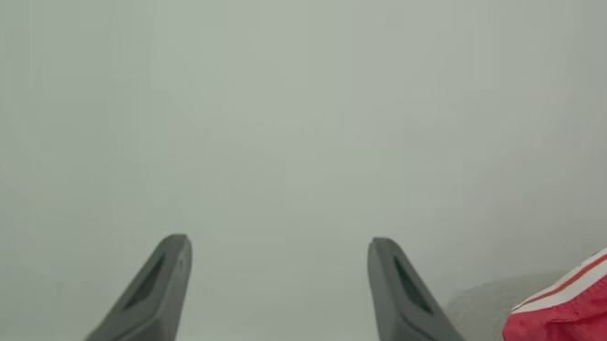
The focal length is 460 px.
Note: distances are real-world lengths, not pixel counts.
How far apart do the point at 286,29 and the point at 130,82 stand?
0.236 metres

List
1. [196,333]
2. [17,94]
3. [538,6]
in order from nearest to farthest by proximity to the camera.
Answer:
[538,6], [17,94], [196,333]

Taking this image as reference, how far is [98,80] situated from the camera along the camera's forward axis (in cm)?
66.0

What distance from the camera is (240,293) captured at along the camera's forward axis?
0.745 meters

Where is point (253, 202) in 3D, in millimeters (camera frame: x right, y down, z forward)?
(-79, 49, 695)

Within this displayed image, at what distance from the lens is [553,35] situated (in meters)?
0.593

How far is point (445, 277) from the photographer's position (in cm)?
70.5

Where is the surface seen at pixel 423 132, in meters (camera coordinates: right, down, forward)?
(0.165, -0.052, 0.642)

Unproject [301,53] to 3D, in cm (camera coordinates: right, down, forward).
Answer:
(-0.4, -15.5, 62.7)

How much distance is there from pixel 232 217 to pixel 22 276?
1.365 feet

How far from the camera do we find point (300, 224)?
0.699 m

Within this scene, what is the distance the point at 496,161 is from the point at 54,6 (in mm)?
651

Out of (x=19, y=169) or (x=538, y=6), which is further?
(x=19, y=169)

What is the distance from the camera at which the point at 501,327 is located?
38.4 centimetres

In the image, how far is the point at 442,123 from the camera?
63.7 centimetres

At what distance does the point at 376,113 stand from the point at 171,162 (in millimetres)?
313

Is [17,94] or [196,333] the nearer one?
[17,94]

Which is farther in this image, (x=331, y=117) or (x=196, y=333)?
(x=196, y=333)

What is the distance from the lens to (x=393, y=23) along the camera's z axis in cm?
60.5

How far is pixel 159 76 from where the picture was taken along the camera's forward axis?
651mm

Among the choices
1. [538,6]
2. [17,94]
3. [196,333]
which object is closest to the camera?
[538,6]

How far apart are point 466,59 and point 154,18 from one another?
41.7 centimetres

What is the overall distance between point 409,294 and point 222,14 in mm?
592
